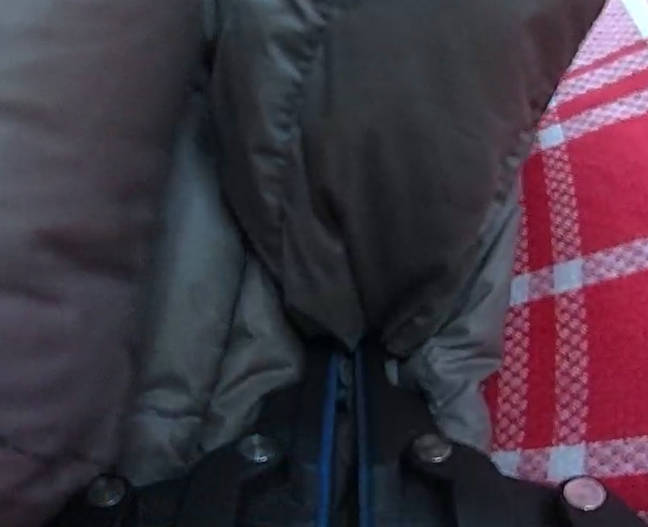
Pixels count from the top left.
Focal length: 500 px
In this image, the depth of the point at (549, 134) is roughly 12.1 centimeters.
From the look of it, the darker hood near (394, 66) is 8.1 centimeters from the camera.
Looking through the camera, the point at (400, 85) is about 8.2 centimeters away.
The point at (397, 145) is at a depth of 8.5 centimeters.
